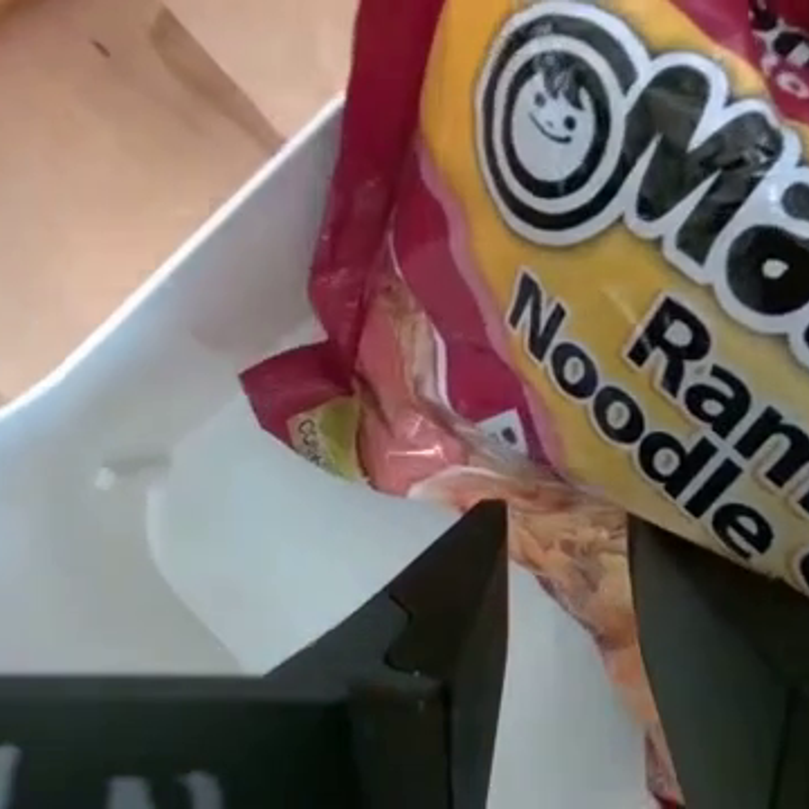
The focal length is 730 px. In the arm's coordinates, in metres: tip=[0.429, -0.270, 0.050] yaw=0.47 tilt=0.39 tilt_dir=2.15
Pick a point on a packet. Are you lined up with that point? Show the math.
Packet: pixel (704, 311)
Going straight down, the gripper lands at: (567, 506)
Offset right in the image ≈ 0.010 m
Offset up in the image ≈ 0.027 m
Image right, in the arm's axes = (cos(yaw), sin(yaw)) = (cos(0.47), sin(0.47)) = (0.892, 0.453)
Image up, in the arm's axes = (-sin(yaw), cos(yaw)) = (-0.453, 0.892)
Move = offset right × image right + offset up × image up = 0.010 × (0.892, 0.453) + 0.027 × (-0.453, 0.892) = (-0.003, 0.029) m
Goal = tip + move = (0.429, -0.270) + (-0.003, 0.029) = (0.426, -0.241) m
Length of the move = √((-0.003)² + 0.029²) = 0.029 m
Lined up (within 0.02 m)? 0.029 ≥ 0.02, so no
